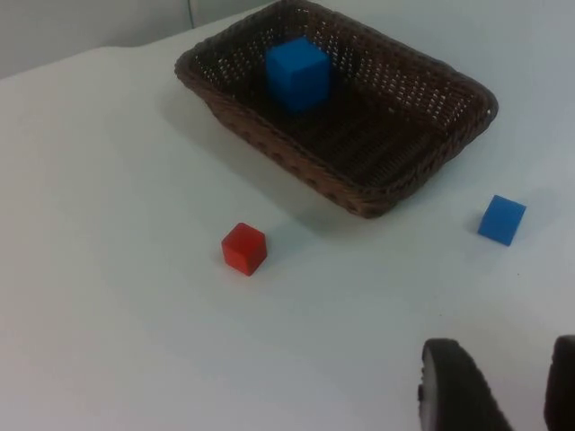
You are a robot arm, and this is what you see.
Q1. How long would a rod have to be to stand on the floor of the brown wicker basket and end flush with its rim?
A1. 60 mm.

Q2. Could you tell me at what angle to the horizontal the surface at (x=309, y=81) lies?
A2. 90 deg.

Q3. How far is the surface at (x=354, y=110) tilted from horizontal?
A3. 2 deg.

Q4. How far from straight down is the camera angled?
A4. 41 deg.

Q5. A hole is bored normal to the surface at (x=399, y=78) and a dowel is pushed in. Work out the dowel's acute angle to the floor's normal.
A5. 76 deg.

